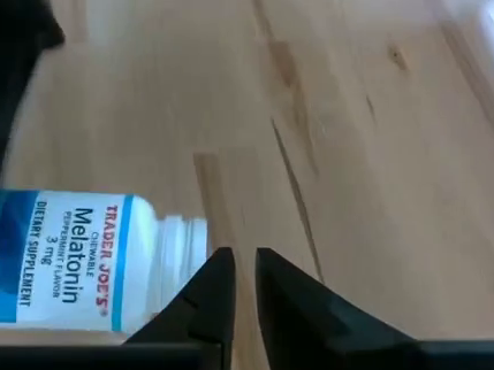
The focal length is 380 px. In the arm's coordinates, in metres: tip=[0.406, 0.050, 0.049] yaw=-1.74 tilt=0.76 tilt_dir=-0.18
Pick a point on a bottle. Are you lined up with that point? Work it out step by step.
Bottle: at (63, 261)
Where the gripper would land, going straight down: (239, 302)
Gap right in the image ≈ -0.061 m
Gap up in the image ≈ 0.007 m
Image right, in the arm's axes = (cos(yaw), sin(yaw)) = (cos(-1.74), sin(-1.74)) = (-0.168, -0.986)
Image up, in the arm's axes = (-sin(yaw), cos(yaw)) = (0.986, -0.168)
Move = gap right × image right + gap up × image up = -0.061 × (-0.168, -0.986) + 0.007 × (0.986, -0.168) = (0.017, 0.059) m
Target = tip + move = (0.406, 0.050) + (0.017, 0.059) = (0.423, 0.109) m
Length of the move = √(0.017² + 0.059²) = 0.061 m
Lined up (within 0.02 m)? 0.061 ≥ 0.02, so no
